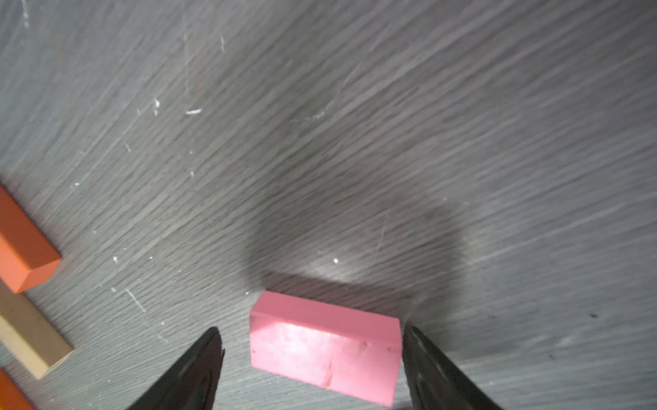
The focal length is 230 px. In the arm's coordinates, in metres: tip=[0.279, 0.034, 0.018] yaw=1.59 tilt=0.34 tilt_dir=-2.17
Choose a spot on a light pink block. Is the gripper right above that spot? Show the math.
Light pink block: at (332, 346)
Spot straight below the gripper: (318, 337)
Gap right in the picture ≈ 0.007 m
Gap up in the picture ≈ 0.004 m
Picture right, in the arm's axes = (cos(yaw), sin(yaw)) = (cos(1.59), sin(1.59)) = (-0.019, 1.000)
Picture up, in the arm's axes = (-sin(yaw), cos(yaw)) = (-1.000, -0.019)
Move = gap right × picture right + gap up × picture up = 0.007 × (-0.019, 1.000) + 0.004 × (-1.000, -0.019) = (-0.004, 0.007) m
Target = tip + move = (0.279, 0.034) + (-0.004, 0.007) = (0.275, 0.041) m
Distance to move = √((-0.004)² + 0.007²) = 0.008 m
Lined up (within 0.02 m)? 0.008 < 0.02, so yes
